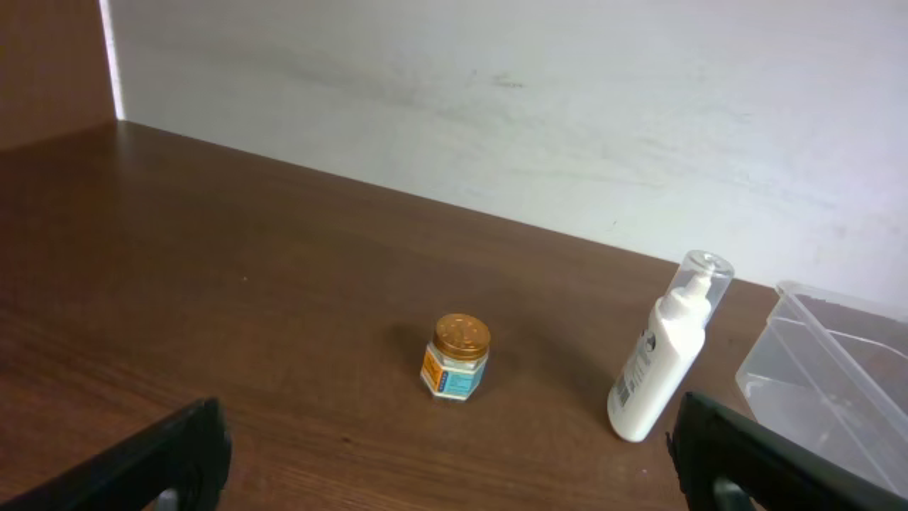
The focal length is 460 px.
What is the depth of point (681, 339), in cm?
28.1
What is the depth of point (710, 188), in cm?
57.1
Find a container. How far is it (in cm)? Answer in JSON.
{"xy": [820, 378], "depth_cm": 30.9}
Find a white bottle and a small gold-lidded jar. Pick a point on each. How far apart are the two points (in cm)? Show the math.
White bottle: pixel (670, 342), depth ≈ 28.1 cm
Small gold-lidded jar: pixel (456, 359), depth ≈ 30.3 cm
Offset across the image ≈ 13.2 cm
Depth offset = 30.3 - 28.1 = 2.2 cm
Straight-line distance = √(offset across the image² + depth offset²) = √(13.2² + 2.2²) = 13.4 cm
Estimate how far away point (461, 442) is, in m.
0.30
